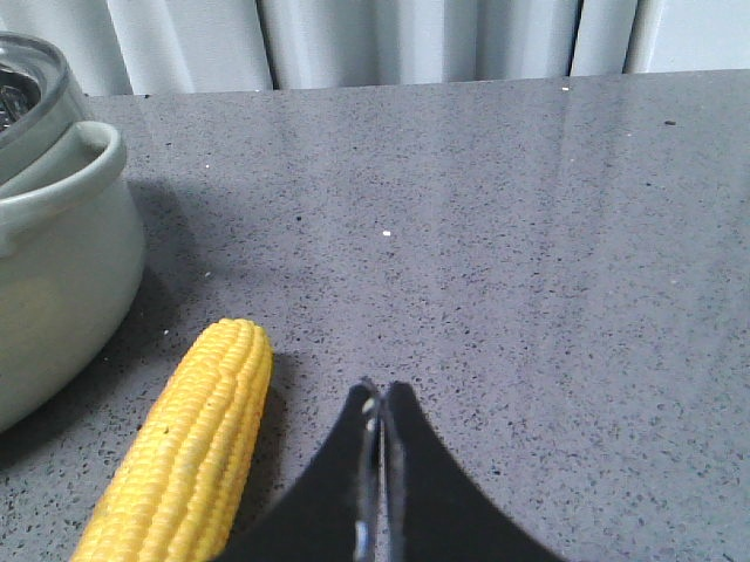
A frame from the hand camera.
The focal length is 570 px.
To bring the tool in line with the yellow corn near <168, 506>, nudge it left.
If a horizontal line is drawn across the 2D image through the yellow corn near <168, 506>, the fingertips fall above it.
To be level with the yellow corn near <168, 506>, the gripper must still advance 6 centimeters.
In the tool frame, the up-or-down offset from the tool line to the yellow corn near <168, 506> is 8 centimeters down.
